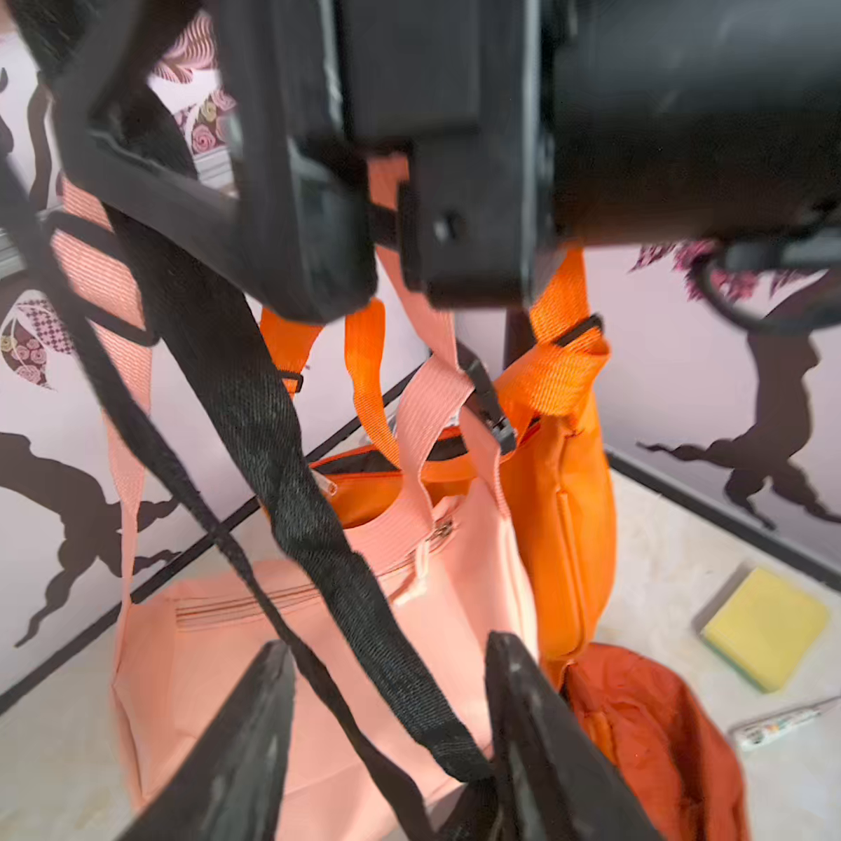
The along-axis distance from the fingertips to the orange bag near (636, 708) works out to 19 centimeters.
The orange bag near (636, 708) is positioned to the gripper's right.
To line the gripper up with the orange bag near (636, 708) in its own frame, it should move 22 centimeters to the right and 32 centimeters down.
